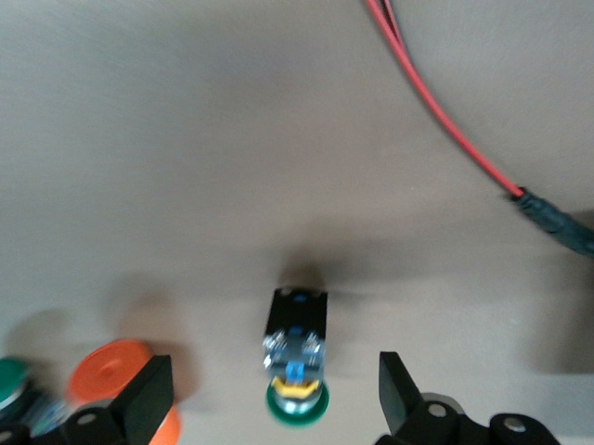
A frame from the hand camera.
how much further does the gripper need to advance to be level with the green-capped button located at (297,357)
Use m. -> 0.009 meters
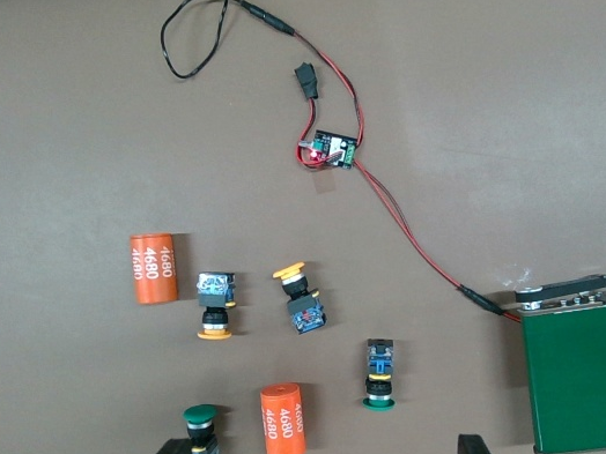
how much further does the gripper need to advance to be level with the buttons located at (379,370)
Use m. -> 0.336 meters
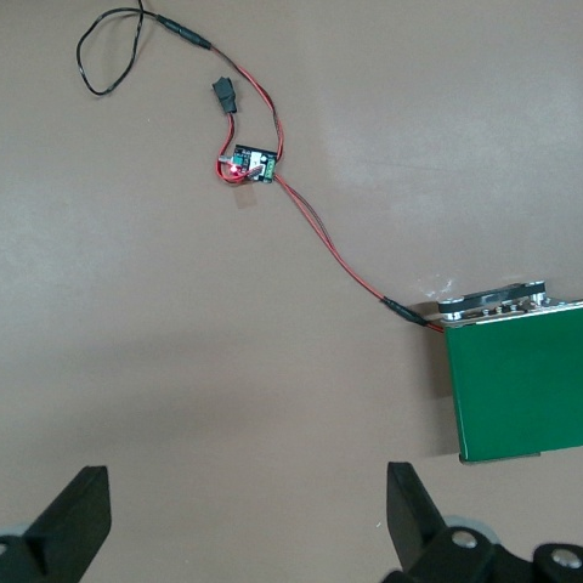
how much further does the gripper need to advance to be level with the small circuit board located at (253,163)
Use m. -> 0.385 meters
